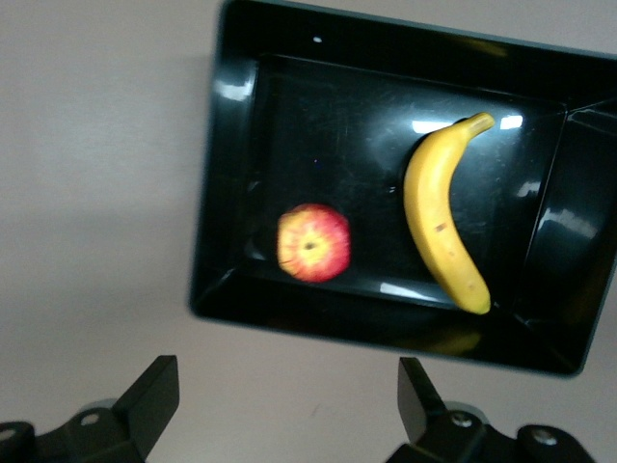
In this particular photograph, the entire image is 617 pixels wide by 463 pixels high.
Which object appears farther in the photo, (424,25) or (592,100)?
(592,100)

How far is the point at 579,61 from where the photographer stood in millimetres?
263

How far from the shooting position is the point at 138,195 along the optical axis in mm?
380

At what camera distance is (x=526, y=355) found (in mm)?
316

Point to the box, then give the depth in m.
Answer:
(226, 175), 0.321 m

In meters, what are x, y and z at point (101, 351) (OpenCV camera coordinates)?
(-0.234, 0.129, 0.414)

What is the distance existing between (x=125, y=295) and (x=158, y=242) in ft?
0.23

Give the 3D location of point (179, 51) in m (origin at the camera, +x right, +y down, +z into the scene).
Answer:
(-0.125, -0.175, 0.352)

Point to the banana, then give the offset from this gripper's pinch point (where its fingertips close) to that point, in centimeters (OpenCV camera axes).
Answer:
[440,227], offset (12.5, -7.0, 16.9)

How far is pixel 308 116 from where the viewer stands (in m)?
0.36

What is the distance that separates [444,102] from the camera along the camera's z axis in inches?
13.85

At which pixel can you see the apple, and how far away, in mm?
(312, 241), 314 mm

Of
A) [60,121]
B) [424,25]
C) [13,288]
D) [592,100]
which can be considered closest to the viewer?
[424,25]

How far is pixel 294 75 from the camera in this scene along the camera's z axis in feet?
1.16

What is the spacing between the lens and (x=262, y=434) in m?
0.43

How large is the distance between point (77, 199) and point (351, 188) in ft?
0.92

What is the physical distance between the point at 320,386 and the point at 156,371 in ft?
1.02

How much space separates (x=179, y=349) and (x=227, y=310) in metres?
0.13

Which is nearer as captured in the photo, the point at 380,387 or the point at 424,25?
the point at 424,25

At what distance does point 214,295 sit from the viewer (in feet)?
1.09
